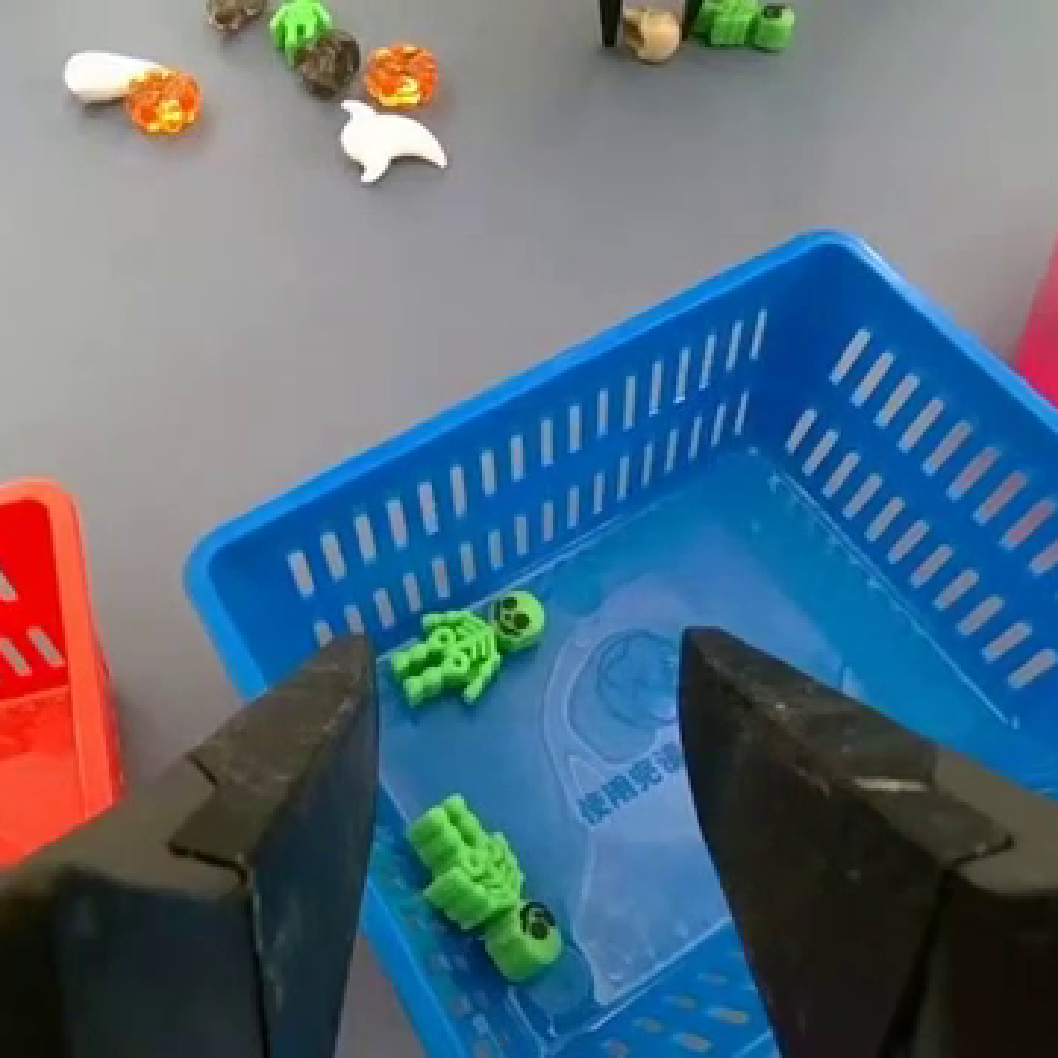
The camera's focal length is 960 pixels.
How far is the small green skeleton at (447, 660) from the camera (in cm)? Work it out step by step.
Actual span: about 3.4 cm
Endpoints: (407, 701), (517, 591)
Span in pixels = sqrt((517 - 407)^2 + (701 - 591)^2) = 156 px
Distance from the camera = focal length * actual span / span in pixels = 960 * 3.4 / 156 = 20.9 cm
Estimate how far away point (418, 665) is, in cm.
20.2
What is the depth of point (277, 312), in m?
0.269
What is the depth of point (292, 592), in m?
0.182
